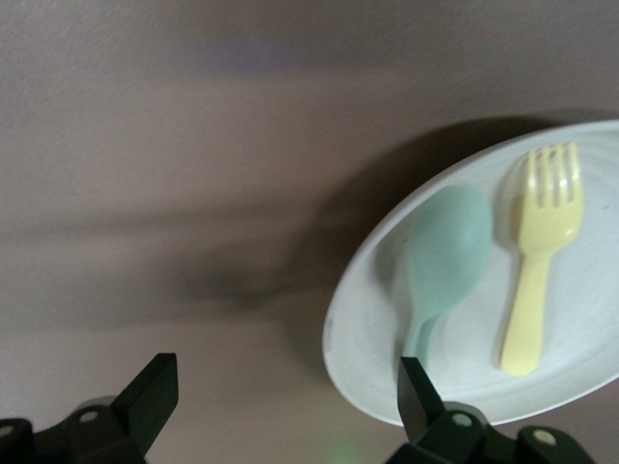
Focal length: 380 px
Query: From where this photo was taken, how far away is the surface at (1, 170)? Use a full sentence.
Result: Along the camera's viewing axis, the surface at (1, 170) is 0.137 metres out.
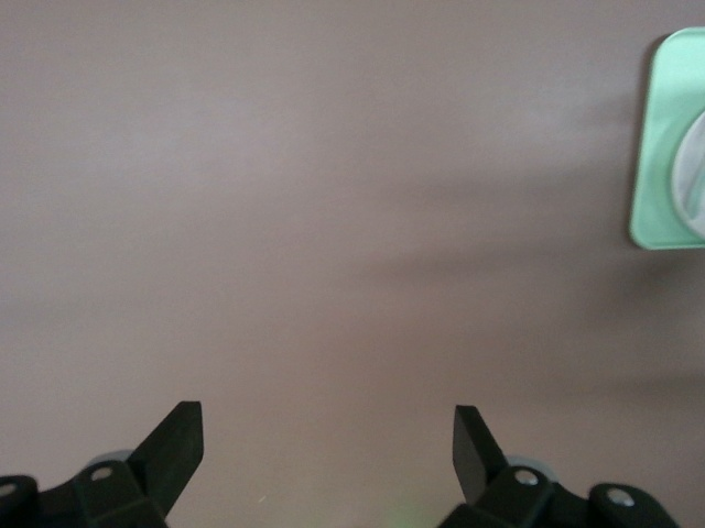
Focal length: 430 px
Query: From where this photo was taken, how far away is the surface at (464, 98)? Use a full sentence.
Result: Along the camera's viewing axis, the surface at (464, 98) is 0.519 metres out.
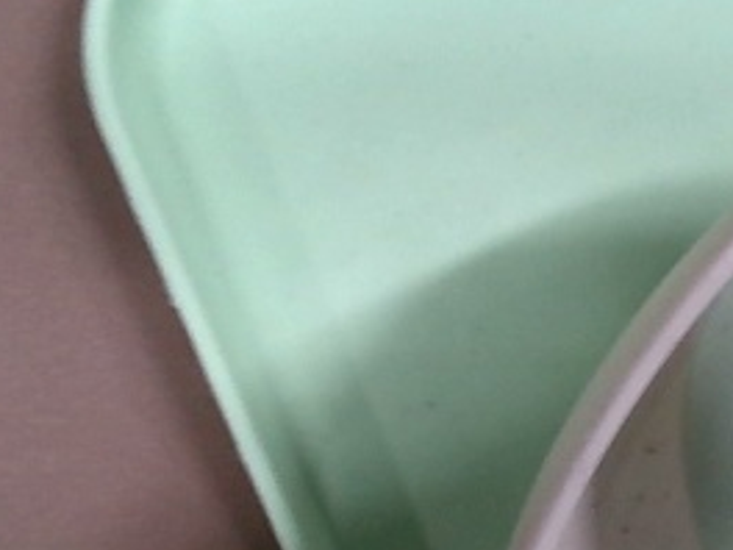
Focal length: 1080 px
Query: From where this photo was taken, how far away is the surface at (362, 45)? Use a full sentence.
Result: Along the camera's viewing axis, the surface at (362, 45) is 0.188 metres out.
